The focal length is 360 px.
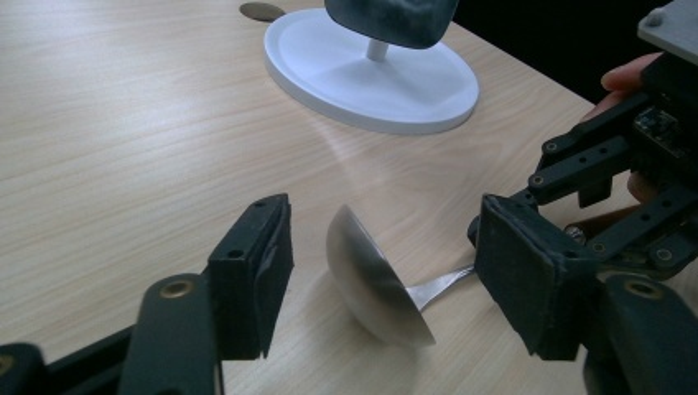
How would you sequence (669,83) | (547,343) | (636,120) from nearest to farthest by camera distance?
(547,343), (669,83), (636,120)

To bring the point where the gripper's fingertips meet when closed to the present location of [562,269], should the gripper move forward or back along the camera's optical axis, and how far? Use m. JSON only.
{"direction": "back", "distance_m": 0.045}

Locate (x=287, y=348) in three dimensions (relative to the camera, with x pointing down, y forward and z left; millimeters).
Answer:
(67, 157, 27)

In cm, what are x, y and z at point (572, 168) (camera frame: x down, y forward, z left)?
(-1.4, 18.0, -11.4)

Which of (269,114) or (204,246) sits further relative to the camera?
(269,114)

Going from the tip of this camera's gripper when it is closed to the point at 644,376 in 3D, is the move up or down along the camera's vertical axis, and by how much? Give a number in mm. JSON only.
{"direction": "down", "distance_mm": 18}

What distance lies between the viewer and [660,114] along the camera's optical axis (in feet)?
0.540

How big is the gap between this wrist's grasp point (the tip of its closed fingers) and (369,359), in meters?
0.083

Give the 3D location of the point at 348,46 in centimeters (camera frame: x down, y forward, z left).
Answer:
(-14.4, 34.1, -0.1)

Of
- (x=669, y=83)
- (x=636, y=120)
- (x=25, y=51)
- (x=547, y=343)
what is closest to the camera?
(x=547, y=343)

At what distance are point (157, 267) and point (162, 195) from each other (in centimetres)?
4.6

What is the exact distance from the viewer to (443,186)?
0.825ft

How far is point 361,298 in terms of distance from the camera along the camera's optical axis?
13.8 centimetres

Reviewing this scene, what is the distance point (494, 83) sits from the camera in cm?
38.3

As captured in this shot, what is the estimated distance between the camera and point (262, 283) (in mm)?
75

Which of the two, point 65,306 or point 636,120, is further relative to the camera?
point 636,120

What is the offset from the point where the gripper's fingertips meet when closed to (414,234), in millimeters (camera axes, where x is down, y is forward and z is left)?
(16, 104, -30)

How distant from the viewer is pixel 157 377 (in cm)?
4.7

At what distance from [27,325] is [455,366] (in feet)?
0.601

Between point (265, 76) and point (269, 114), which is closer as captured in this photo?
point (269, 114)

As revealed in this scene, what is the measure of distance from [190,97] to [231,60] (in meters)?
0.066

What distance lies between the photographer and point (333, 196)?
0.223 m

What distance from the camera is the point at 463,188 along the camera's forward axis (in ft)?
0.838

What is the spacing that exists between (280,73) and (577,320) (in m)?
0.268

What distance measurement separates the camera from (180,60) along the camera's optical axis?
28.7 centimetres

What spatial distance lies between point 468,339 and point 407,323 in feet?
0.193

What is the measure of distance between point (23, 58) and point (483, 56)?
1.426 feet
